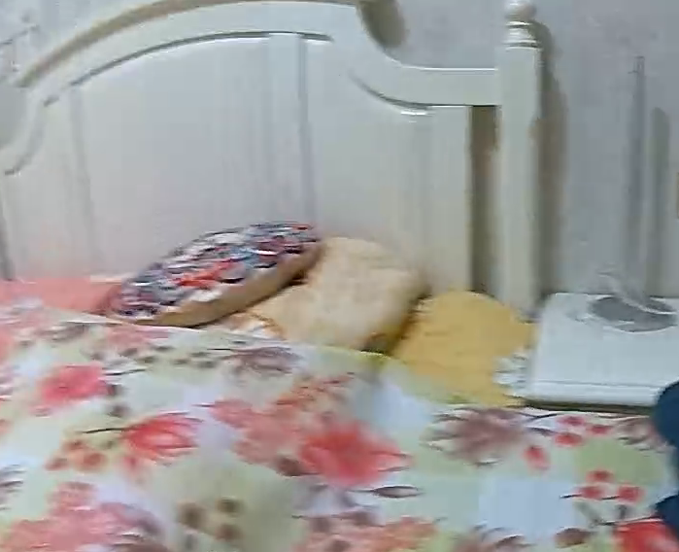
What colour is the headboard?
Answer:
White
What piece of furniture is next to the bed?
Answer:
A nightstand
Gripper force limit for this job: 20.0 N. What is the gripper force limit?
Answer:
20.0 N
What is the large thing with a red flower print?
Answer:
A bedspread
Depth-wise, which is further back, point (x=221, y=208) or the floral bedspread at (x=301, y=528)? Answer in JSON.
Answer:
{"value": "point (x=221, y=208)"}
